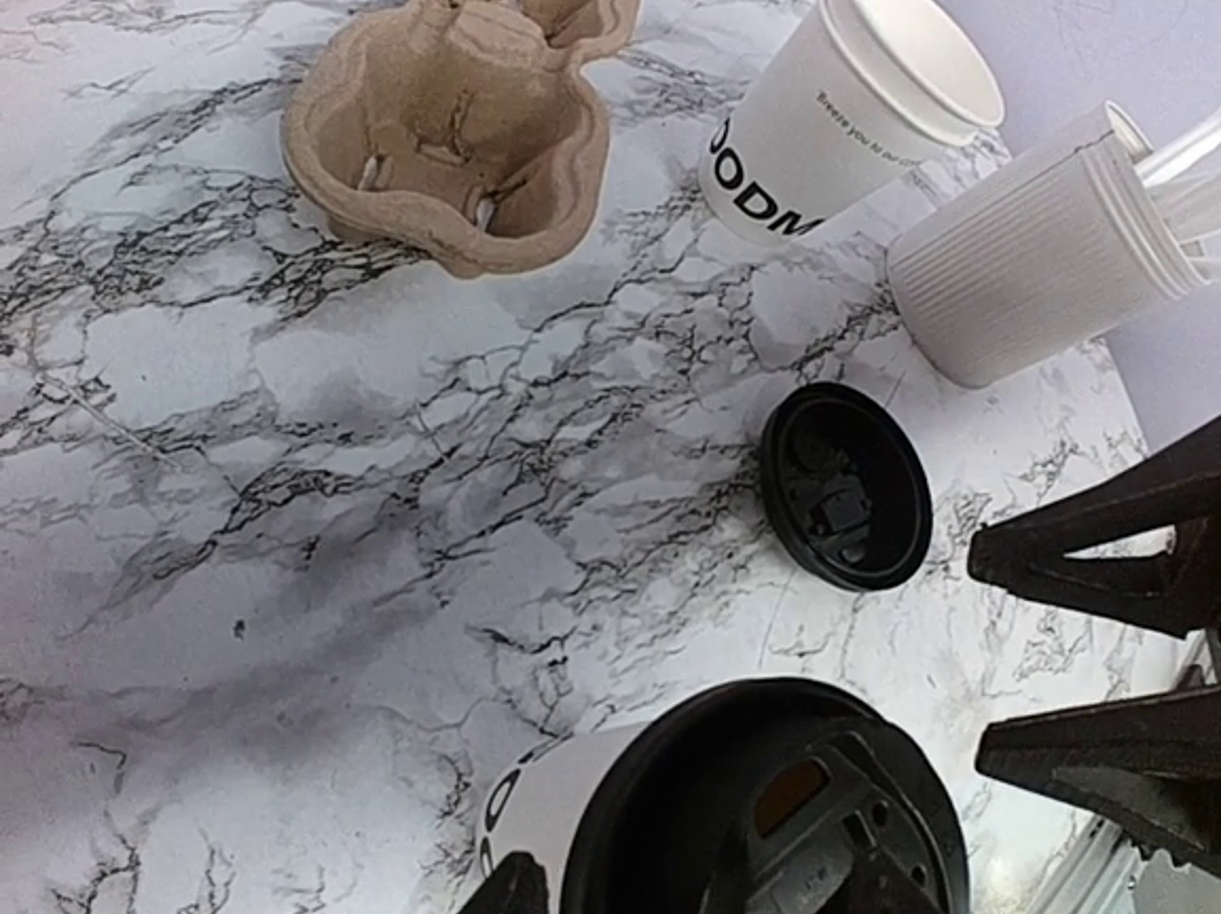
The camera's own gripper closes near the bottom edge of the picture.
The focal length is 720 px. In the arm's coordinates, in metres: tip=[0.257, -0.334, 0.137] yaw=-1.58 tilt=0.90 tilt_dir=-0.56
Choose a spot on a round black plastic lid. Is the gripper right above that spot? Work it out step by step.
Round black plastic lid: at (843, 477)
Where the gripper would land: (684, 879)
Error right in the image: about 0.159 m
Error up in the image: about 0.128 m
Image right, in the arm's axes = (cos(yaw), sin(yaw)) = (cos(-1.58), sin(-1.58)) = (-0.009, -1.000)
Image up, in the arm's axes = (-sin(yaw), cos(yaw)) = (1.000, -0.009)
Move = error right * image right + error up * image up = 0.159 * (-0.009, -1.000) + 0.128 * (1.000, -0.009) = (0.127, -0.160) m
Goal = tip + move = (0.257, -0.334) + (0.127, -0.160) = (0.384, -0.494) m
Length of the move = sqrt(0.127^2 + (-0.160)^2) = 0.204 m
Lined up (within 0.02 m)? 0.204 >= 0.02, so no
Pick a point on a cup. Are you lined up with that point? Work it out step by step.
Cup: at (877, 85)
Where the gripper would land: (684, 879)
Error right in the image: about 0.093 m
Error up in the image: about 0.234 m
Image right, in the arm's axes = (cos(yaw), sin(yaw)) = (cos(-1.58), sin(-1.58)) = (-0.009, -1.000)
Image up, in the arm's axes = (-sin(yaw), cos(yaw)) = (1.000, -0.009)
Move = error right * image right + error up * image up = 0.093 * (-0.009, -1.000) + 0.234 * (1.000, -0.009) = (0.233, -0.095) m
Goal = tip + move = (0.257, -0.334) + (0.233, -0.095) = (0.490, -0.429) m
Length of the move = sqrt(0.233^2 + (-0.095)^2) = 0.252 m
Lined up (within 0.02 m)? 0.252 >= 0.02, so no
